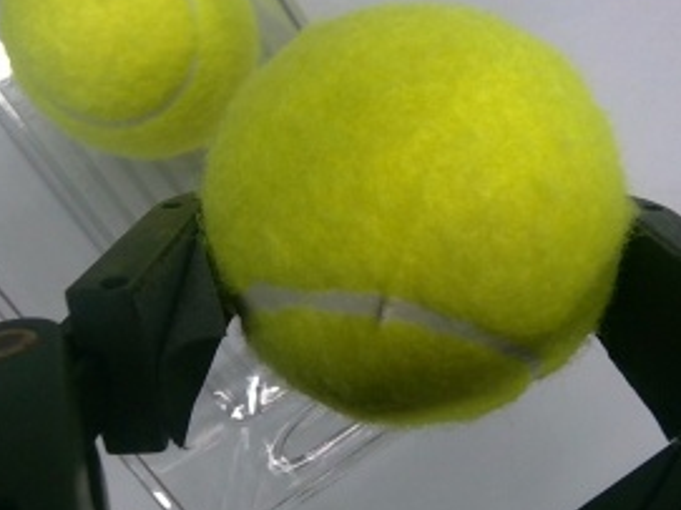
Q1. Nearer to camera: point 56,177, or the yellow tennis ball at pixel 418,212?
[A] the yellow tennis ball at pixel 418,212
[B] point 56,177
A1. A

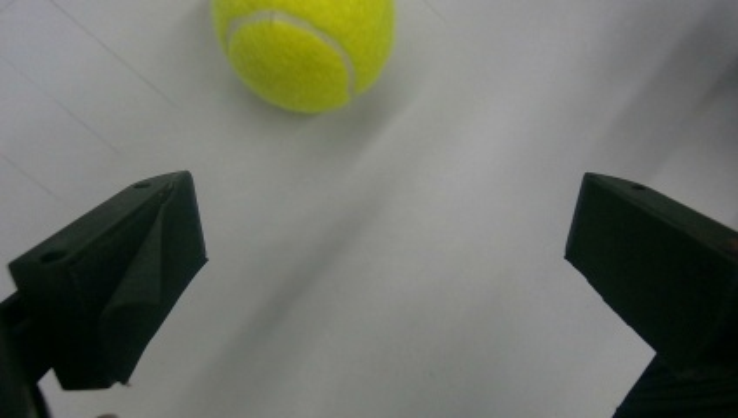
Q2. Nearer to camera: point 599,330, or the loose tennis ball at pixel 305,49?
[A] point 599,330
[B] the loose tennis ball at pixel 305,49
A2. B

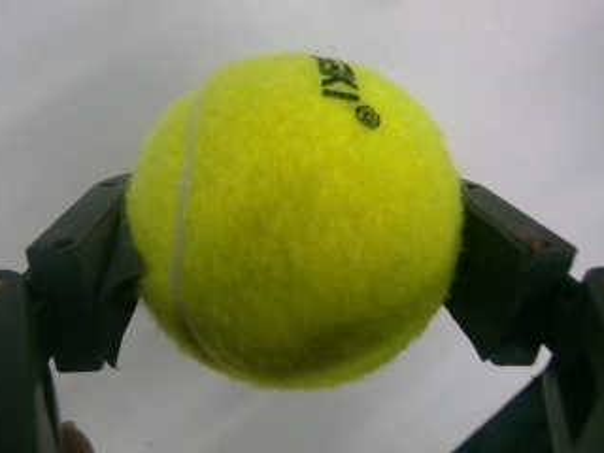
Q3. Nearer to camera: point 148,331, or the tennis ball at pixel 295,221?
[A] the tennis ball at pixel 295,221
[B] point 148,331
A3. A

